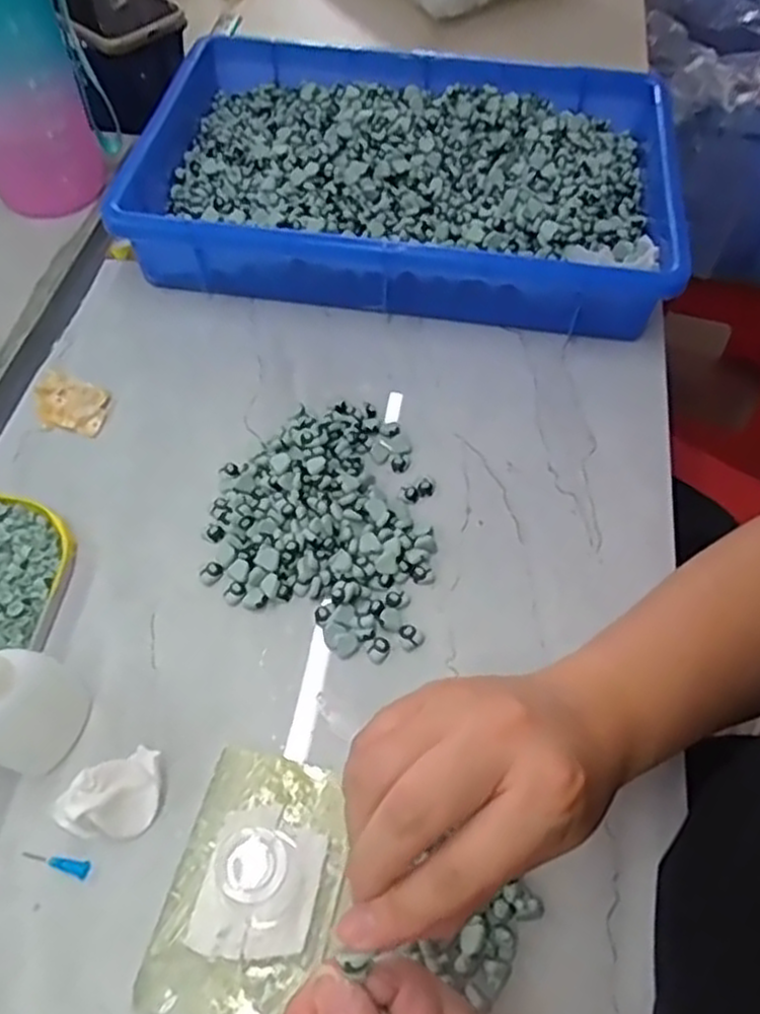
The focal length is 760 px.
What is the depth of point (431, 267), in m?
0.519
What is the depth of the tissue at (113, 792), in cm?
33.3
